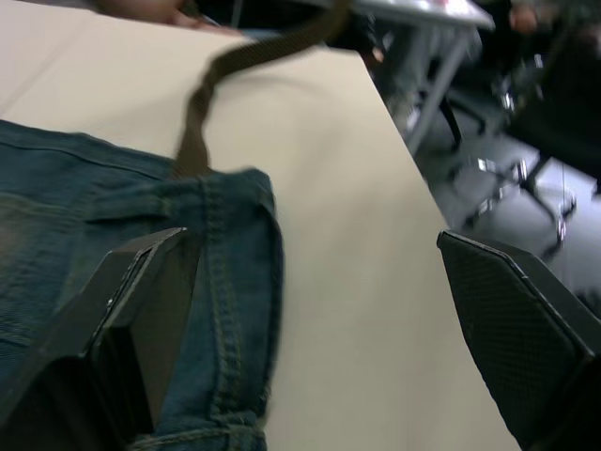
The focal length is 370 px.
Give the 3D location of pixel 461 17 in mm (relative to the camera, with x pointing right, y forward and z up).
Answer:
(488, 1102, 628)

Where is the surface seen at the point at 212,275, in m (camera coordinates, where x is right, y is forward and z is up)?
(-0.056, 0.234, -0.032)

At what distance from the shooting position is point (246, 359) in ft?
0.652

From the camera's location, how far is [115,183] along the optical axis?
29.0cm

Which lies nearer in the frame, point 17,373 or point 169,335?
point 17,373

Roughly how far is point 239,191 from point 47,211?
0.133 meters

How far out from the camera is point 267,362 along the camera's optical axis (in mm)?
208

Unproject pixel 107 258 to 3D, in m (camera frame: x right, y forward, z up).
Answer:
(-0.038, 0.072, -0.007)

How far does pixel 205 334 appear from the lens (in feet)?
0.669

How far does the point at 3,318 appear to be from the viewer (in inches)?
7.44

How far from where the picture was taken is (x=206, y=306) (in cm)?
21.7

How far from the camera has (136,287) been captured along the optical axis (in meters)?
0.065

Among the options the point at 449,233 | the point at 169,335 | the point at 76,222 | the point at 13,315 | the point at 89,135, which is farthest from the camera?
the point at 89,135

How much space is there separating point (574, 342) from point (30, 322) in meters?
0.229

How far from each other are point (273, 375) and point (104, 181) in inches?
7.90

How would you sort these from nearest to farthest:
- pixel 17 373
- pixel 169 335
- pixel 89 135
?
pixel 17 373 < pixel 169 335 < pixel 89 135

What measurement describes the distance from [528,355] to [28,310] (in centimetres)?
22.7

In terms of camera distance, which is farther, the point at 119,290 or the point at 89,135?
the point at 89,135

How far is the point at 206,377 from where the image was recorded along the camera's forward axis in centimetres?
18.6

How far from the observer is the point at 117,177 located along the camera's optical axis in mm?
297

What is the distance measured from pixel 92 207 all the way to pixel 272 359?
0.162 meters

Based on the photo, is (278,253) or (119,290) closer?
(119,290)
